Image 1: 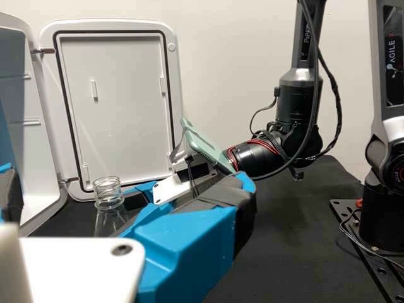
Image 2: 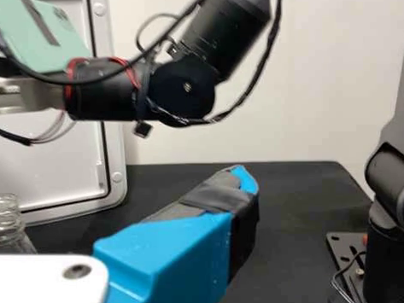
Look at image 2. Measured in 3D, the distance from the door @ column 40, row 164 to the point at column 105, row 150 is 9.7 cm.
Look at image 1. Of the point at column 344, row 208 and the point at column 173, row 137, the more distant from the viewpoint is the point at column 173, row 137.
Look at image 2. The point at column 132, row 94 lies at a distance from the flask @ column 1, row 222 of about 17.5 cm.
